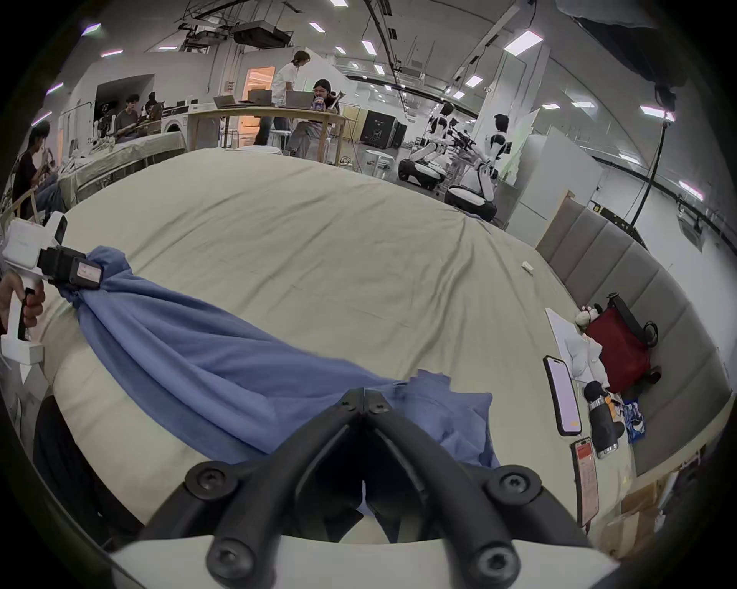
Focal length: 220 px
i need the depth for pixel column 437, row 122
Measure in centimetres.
251.6 centimetres
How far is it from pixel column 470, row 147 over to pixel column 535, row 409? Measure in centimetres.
280.0 centimetres
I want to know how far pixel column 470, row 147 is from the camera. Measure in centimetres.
203.4 centimetres
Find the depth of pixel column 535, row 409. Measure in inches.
9.2 inches
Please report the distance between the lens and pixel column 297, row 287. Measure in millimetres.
287 millimetres
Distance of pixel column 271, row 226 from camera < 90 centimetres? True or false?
true
